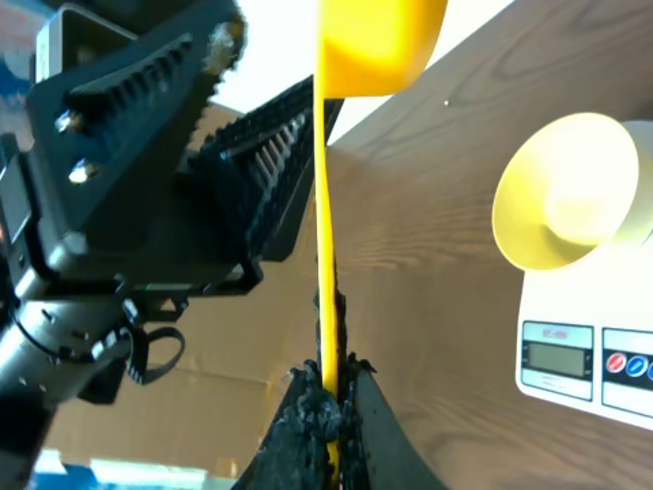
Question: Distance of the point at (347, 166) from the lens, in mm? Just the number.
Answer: 963

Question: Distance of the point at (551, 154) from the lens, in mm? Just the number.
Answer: 347

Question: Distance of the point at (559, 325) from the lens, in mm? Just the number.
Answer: 356

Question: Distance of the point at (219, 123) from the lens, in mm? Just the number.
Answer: 1030

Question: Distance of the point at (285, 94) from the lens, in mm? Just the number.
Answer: 175

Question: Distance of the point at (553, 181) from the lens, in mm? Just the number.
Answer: 362

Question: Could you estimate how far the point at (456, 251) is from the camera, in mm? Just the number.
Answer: 537

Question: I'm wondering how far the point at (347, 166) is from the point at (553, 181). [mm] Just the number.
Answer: 628

